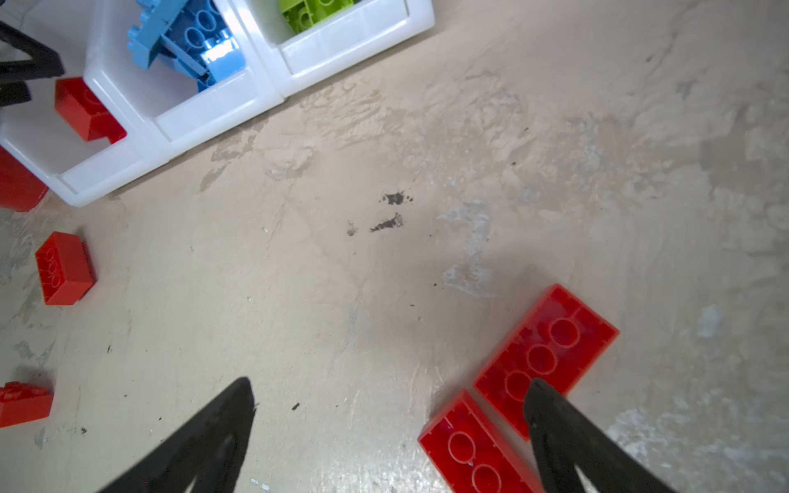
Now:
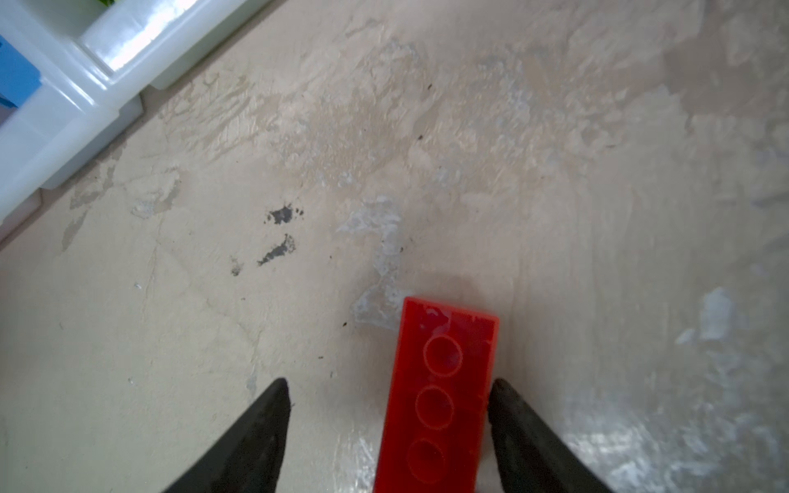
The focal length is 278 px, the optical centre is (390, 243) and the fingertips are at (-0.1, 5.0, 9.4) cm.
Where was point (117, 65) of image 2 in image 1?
[298, 67]
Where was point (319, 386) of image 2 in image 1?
[407, 325]
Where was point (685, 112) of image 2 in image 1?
[710, 184]
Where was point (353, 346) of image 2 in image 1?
[439, 301]
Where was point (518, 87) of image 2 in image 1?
[593, 143]
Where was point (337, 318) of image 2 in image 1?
[430, 279]
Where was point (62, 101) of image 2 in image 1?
[252, 85]
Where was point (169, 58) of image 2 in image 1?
[335, 69]
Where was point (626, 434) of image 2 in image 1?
[633, 391]
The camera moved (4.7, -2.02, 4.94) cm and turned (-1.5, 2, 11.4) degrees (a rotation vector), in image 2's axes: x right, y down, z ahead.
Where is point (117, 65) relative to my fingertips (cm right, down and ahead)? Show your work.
Match in image 1: (298, 67)
Lens distortion: small
Without the rotation = (298, 67) rotated by (1.5, -2, -11.4) degrees = (251, 77)
Disparity in x = 251 − 117 = 134 px
Pixels from centre = 251 − 390 = -139 px
Depth = (focal length × move right − pixels from centre × move ahead) / disparity = (278 × 4.7 − (-139) × 4.94) / 134 = (1306.6 − (-686.66)) / 134 = 1993.26 / 134 = 14.9 cm
Right of the camera ≈ -14.7 cm
Down from the camera ≈ -9.0 cm
From the fingertips = (right, down, depth) − fingertips = (-14.7, -9.0, 14.9) − (-0.1, 5.0, 9.4) = (-14.6, -14.0, 5.5) cm
Is that point where the fingertips would close? no
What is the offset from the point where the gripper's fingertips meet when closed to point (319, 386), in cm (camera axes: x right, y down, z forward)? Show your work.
Match in image 1: (407, 325)
Lens distortion: small
Without the rotation = (407, 325) rotated by (1.5, -2, -11.4) degrees = (412, 313)
Disparity in x = 412 − 319 = 93 px
Pixels from centre = 412 − 390 = 22 px
Depth = (focal length × move right − pixels from centre × move ahead) / disparity = (278 × 4.7 − 22 × 4.94) / 93 = (1306.6 − 108.68) / 93 = 1197.92 / 93 = 12.9 cm
Right of the camera ≈ -3.3 cm
Down from the camera ≈ 6.2 cm
From the fingertips = (right, down, depth) − fingertips = (-3.3, 6.2, 12.9) − (-0.1, 5.0, 9.4) = (-3.2, 1.2, 3.5) cm
Is that point where the fingertips would close? no
